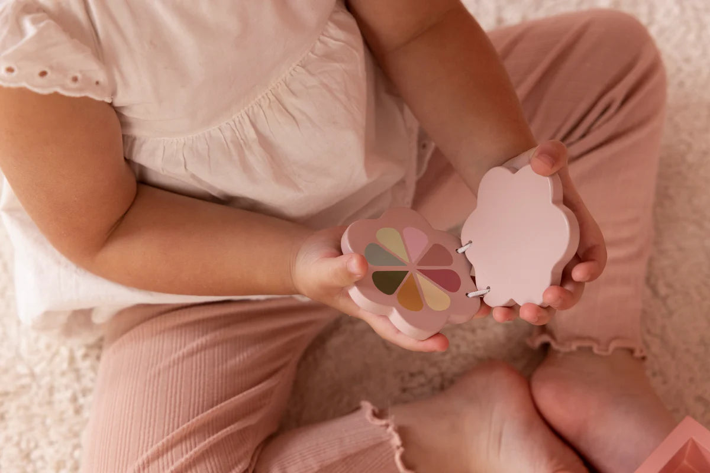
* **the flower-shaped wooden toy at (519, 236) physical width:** 2.9in.
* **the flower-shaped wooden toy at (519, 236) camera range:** 19.7in.
